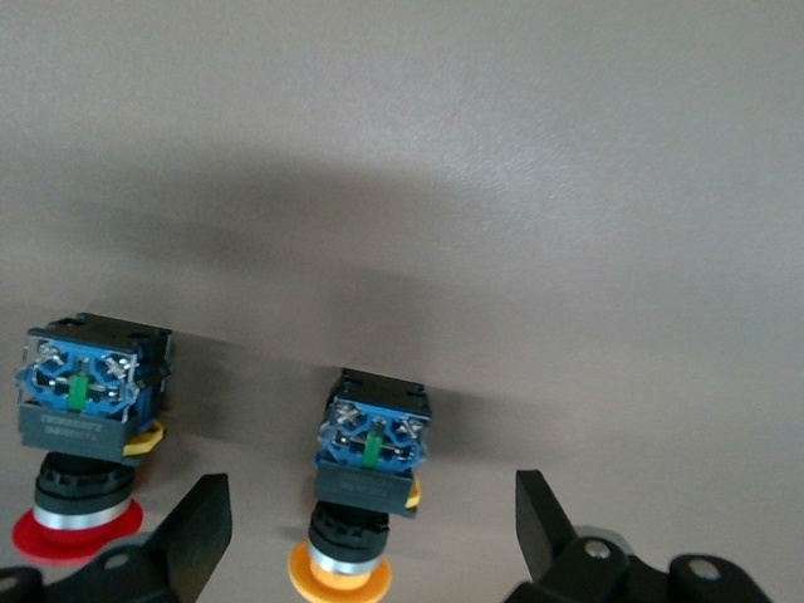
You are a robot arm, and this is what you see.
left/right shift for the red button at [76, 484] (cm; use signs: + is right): -10.1
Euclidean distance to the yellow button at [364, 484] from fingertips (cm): 0.7
